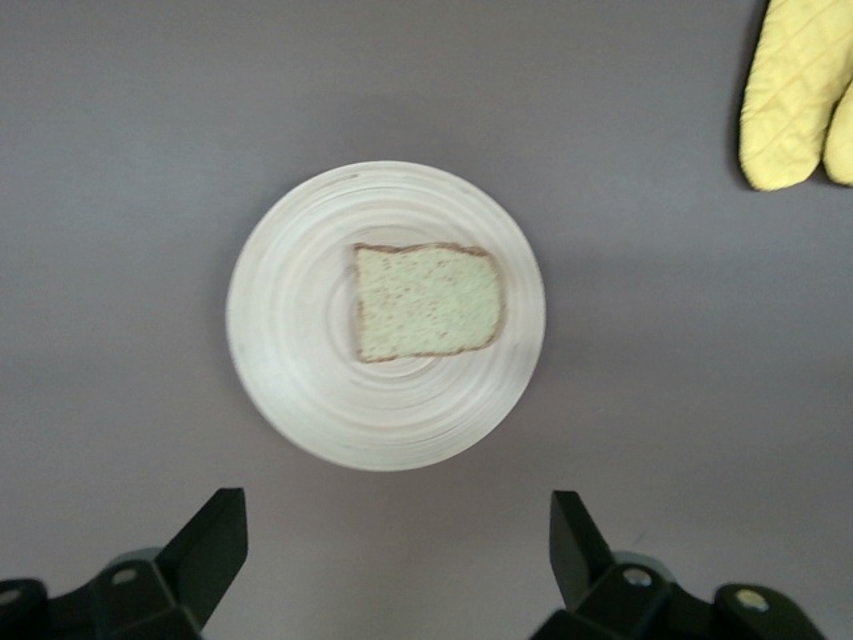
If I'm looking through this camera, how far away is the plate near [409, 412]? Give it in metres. 0.537 metres
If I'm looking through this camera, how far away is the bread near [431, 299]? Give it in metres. 0.505 metres
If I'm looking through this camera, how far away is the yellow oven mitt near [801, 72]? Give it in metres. 0.526 metres
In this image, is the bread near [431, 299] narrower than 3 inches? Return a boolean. false
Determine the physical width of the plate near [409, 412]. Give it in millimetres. 306 millimetres
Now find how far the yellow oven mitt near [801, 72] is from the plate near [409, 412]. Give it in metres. 0.533 metres
